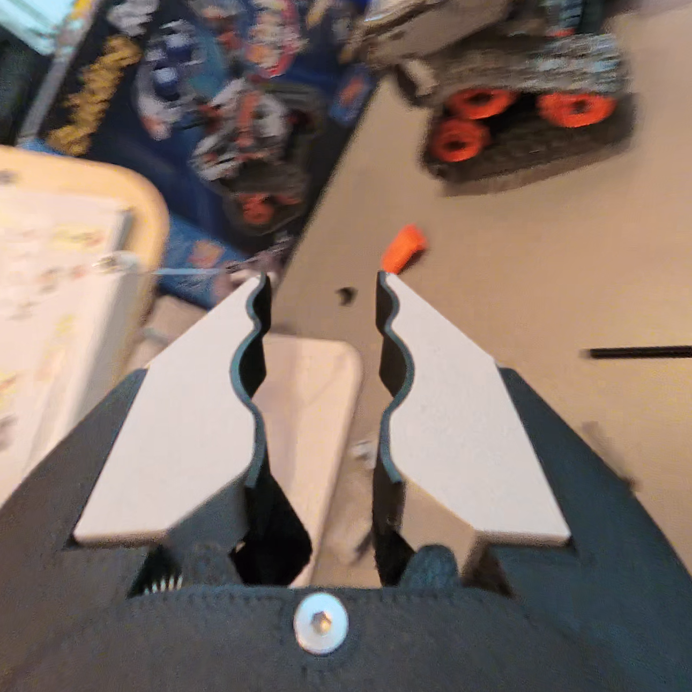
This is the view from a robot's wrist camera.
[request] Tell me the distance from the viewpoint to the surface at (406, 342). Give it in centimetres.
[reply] Its depth is about 10.2cm.
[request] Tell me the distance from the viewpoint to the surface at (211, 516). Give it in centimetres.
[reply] Its depth is about 6.7cm.
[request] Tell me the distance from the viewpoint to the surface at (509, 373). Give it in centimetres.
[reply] Its depth is about 9.4cm.
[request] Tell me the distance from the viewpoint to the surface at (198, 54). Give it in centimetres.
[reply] Its depth is about 31.6cm.
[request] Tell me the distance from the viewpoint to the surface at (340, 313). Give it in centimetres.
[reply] Its depth is about 36.3cm.
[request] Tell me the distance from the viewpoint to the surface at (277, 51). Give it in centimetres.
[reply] Its depth is about 34.9cm.
